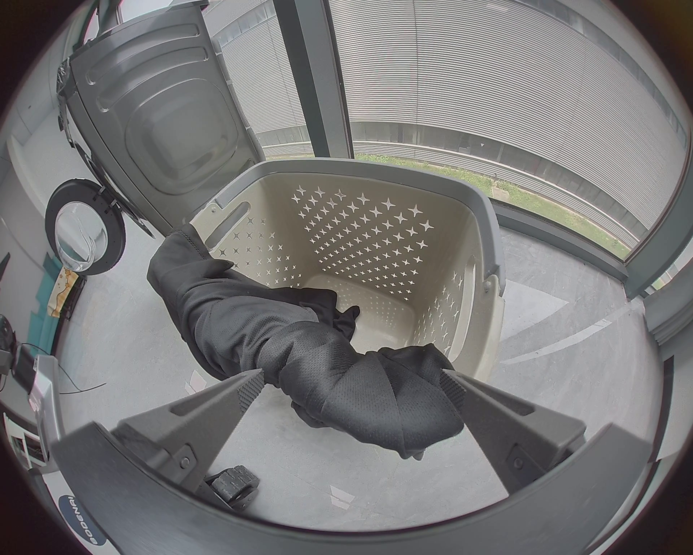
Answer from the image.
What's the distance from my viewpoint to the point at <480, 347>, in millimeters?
103 mm
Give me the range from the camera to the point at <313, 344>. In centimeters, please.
14.0 cm
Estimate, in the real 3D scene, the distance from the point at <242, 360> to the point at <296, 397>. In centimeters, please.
5.8 cm
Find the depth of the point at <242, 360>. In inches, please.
5.5 in
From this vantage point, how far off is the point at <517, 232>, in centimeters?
54.3 cm
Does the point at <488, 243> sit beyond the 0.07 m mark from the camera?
yes
